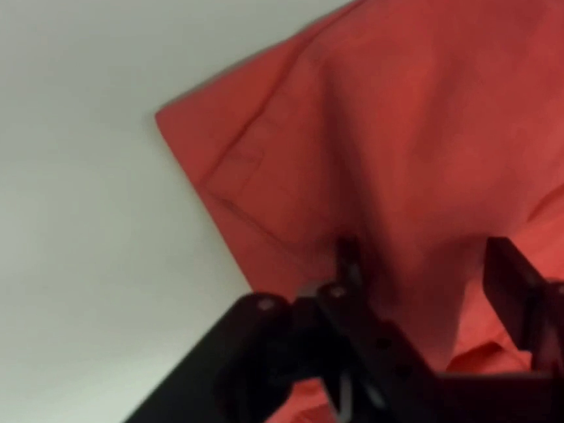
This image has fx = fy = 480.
Tell me the distance from the viewpoint to the shirt at pixel (466, 141). I need it in meters. Roughly is fine.
=> 0.16m
Depth estimate for the surface at (482, 92), please. I need it in meters. Roughly is fine.
=> 0.15m
Identify the one closer to the camera: the surface at (423, 368) or the surface at (365, 118).
=> the surface at (423, 368)
Tell me how far into the scene the surface at (291, 283) sits, measured from the camera. I need it in meters. Roughly is fine.
=> 0.18m
